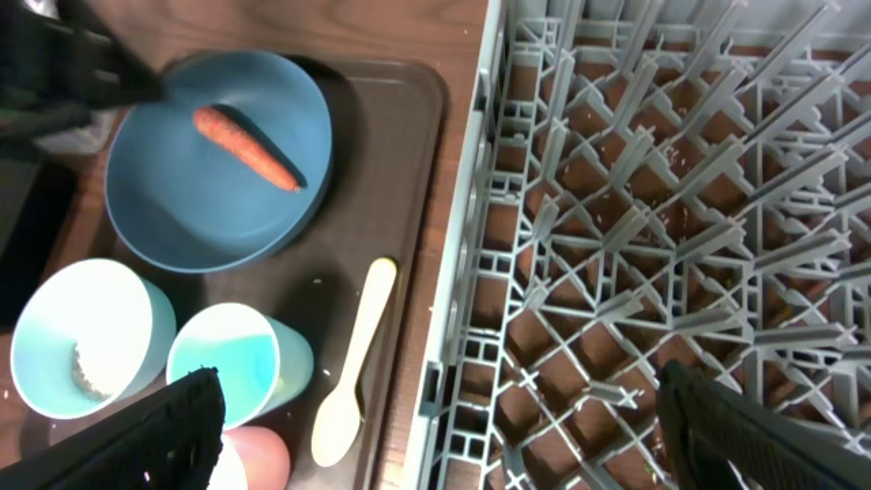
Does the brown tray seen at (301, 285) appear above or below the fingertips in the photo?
Above.
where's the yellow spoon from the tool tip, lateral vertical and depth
Left by 7.3 centimeters, then down by 19.0 centimeters, then forward by 17.4 centimeters.
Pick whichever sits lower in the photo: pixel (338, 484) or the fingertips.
Pixel (338, 484).
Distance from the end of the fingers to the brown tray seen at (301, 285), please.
About 29.8 centimeters.
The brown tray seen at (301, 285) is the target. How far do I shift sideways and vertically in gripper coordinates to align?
Left by 11.1 centimeters, then down by 11.6 centimeters.
